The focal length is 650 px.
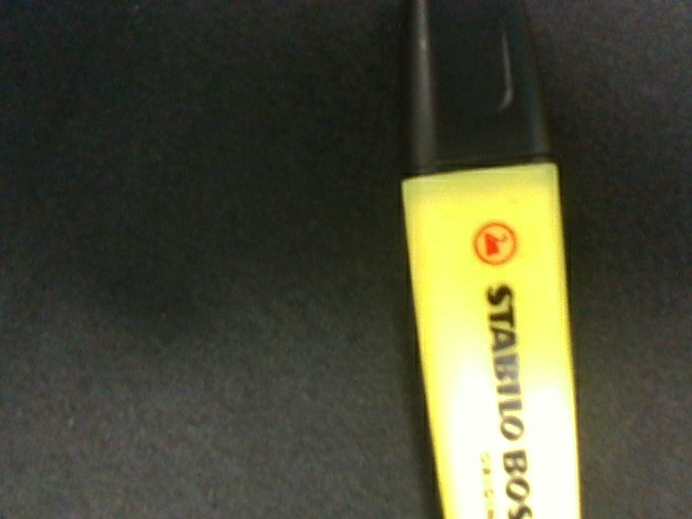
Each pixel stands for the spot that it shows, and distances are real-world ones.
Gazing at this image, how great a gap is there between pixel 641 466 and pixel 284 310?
73mm

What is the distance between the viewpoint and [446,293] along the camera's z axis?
0.11 m

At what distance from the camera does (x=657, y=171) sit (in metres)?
0.12

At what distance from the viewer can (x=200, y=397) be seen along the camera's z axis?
12.7cm

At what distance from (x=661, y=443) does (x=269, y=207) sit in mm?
86

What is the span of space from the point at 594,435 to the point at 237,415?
68 millimetres

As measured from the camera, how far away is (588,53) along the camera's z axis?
125 millimetres

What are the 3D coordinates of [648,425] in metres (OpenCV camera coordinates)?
(0.056, 0.031, 0.125)

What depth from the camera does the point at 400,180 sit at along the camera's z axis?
125 millimetres

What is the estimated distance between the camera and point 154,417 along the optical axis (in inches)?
5.00

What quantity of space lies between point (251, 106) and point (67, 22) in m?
0.04

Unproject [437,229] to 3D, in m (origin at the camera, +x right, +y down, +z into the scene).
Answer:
(0.015, -0.005, 0.111)

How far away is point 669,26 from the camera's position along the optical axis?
0.407ft

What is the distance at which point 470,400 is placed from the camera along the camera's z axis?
11.2 centimetres

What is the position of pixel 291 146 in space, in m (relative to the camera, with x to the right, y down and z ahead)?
(-0.011, -0.022, 0.126)

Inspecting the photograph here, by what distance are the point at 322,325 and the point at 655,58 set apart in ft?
0.26

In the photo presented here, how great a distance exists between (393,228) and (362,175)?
1.2cm

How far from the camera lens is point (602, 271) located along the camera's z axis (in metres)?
0.12
